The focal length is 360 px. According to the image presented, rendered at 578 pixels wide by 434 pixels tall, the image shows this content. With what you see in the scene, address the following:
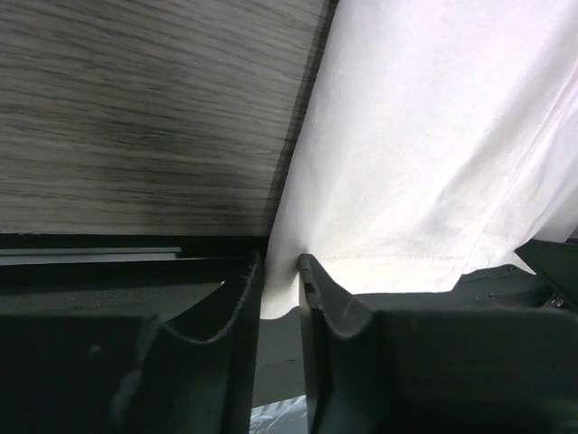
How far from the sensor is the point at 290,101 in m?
0.109

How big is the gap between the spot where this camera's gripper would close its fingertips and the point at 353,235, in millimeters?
33

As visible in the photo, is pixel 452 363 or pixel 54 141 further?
pixel 54 141

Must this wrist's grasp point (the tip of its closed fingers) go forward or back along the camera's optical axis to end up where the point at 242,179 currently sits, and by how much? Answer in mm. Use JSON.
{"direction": "back", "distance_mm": 31}

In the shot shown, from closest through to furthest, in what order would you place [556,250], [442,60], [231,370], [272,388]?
1. [231,370]
2. [442,60]
3. [272,388]
4. [556,250]

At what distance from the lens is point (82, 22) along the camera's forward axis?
0.077 metres

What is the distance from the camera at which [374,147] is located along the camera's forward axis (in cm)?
13.3

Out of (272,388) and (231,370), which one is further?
(272,388)

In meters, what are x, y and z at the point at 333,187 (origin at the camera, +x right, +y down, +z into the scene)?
(0.016, -0.012, 0.134)

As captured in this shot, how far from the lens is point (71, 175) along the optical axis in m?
0.095

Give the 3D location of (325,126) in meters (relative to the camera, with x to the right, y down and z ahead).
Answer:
(0.012, -0.031, 0.118)

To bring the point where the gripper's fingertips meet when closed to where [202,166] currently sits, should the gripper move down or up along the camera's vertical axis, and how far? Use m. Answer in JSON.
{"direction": "up", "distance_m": 0.034}

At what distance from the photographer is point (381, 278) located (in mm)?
178

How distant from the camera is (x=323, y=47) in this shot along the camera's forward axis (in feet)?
0.342

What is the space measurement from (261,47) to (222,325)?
0.239ft

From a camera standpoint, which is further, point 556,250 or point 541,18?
point 556,250

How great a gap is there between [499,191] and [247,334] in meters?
0.153

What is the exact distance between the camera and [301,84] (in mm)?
108

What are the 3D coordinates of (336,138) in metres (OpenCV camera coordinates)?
(0.016, -0.028, 0.122)

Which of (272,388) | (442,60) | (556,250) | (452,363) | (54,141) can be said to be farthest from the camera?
(556,250)

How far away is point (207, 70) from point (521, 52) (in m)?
0.124

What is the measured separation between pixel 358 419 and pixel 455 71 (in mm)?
124

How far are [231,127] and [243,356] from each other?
0.211 feet

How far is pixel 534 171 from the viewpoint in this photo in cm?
18.9

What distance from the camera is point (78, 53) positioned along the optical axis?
0.263 feet

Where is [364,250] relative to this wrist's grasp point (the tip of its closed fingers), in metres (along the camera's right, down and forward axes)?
(0.038, -0.004, 0.015)

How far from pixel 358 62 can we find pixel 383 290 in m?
0.117
